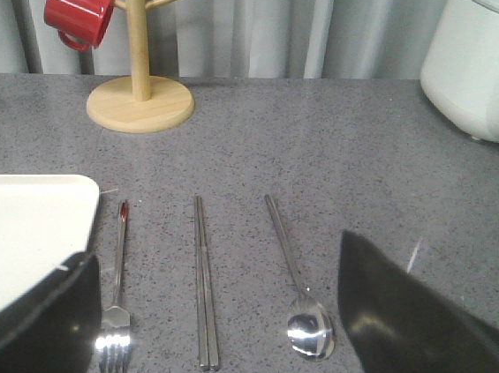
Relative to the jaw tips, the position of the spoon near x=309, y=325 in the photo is lower.
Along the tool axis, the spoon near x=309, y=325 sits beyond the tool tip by 18.0 centimetres.
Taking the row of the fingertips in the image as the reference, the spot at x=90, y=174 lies above it.
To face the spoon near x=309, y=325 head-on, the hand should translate 7.1 centimetres to the right and 17.2 centimetres down.
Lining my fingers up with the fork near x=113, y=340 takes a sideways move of 7.9 centimetres to the left.
